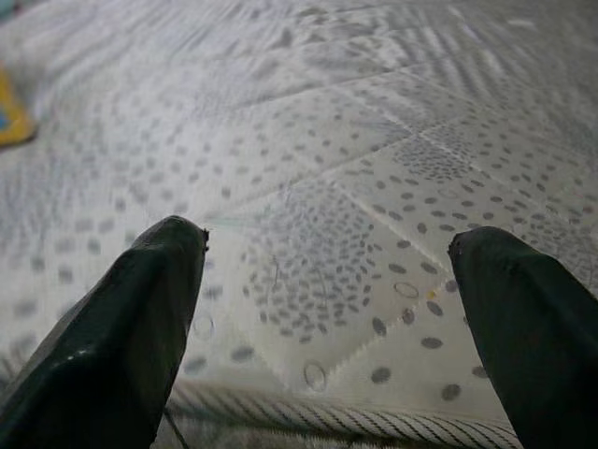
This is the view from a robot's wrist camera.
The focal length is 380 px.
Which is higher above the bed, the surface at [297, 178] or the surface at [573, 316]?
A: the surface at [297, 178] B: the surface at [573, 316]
B: the surface at [573, 316]
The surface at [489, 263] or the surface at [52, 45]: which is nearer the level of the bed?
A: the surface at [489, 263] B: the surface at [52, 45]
B: the surface at [52, 45]
